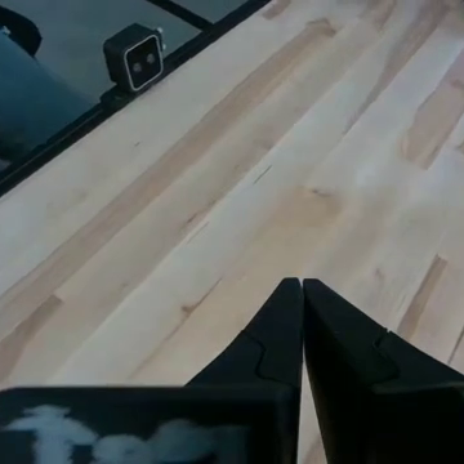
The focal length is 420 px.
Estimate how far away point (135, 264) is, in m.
0.32
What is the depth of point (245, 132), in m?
0.41
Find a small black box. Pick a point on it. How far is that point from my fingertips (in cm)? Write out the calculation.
Where the fingertips would meet: at (310, 303), depth ≈ 10.9 cm
Small black box: at (134, 47), depth ≈ 37.3 cm
Ahead = object depth − fingertip depth = 37.3 − 10.9 = 26.4 cm
Right of the fingertips ≈ -13.1 cm
Down from the fingertips ≈ -18.4 cm
Straight-line distance = √(ahead² + right² + down²) = √(26.4² + (-13.1)² + (-18.4)²) = 34.7 cm
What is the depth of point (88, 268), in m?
0.32
